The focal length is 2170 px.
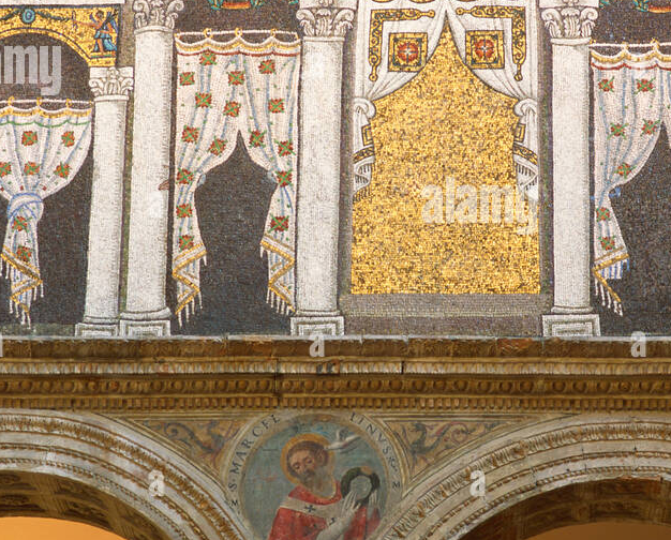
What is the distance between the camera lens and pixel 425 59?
43.0 ft

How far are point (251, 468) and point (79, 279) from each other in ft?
5.10

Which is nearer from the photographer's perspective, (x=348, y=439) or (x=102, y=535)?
(x=348, y=439)

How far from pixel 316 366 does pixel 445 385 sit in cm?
74

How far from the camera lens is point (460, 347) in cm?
1235

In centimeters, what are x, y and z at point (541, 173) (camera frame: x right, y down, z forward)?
(123, -58, 1285)

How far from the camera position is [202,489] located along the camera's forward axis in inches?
484

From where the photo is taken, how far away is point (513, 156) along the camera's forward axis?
42.3 feet

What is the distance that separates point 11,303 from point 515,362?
117 inches

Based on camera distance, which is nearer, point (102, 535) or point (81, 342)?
point (81, 342)

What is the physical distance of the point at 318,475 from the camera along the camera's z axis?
1230 centimetres

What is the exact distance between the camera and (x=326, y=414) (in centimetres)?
1244

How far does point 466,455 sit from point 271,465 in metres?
1.11

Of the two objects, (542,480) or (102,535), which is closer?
(542,480)

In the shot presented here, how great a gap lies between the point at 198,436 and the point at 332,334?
37.8 inches

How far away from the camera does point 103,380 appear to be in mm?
12462

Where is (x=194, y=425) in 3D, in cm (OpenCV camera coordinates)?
(-80, 89, 1245)

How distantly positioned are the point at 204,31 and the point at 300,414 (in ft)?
8.13

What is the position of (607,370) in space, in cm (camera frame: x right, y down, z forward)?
(154, 57, 1224)

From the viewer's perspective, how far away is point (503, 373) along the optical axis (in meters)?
12.3

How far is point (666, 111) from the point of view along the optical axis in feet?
42.2
